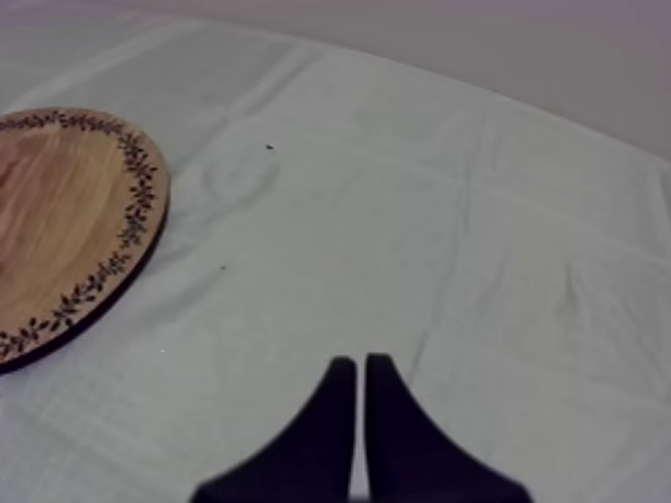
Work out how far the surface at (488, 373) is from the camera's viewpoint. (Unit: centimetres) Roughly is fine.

31

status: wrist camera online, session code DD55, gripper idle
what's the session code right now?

the session code is DD55.

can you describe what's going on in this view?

a pale, creased cloth covers most of the view, with a round wooden piece edged in a dark leafy pattern partly cut off at the left. two dark gripper fingers poke in from the bottom, and a few tiny specks are scattered on the cloth.

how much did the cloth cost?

can't tell from a photo.

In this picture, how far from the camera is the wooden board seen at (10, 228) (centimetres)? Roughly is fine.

32

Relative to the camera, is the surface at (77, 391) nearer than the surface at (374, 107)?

yep

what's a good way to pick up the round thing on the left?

grip it by its rim and keep it level as you lift so it doesn't slip.

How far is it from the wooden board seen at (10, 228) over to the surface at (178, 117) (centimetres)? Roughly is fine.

19

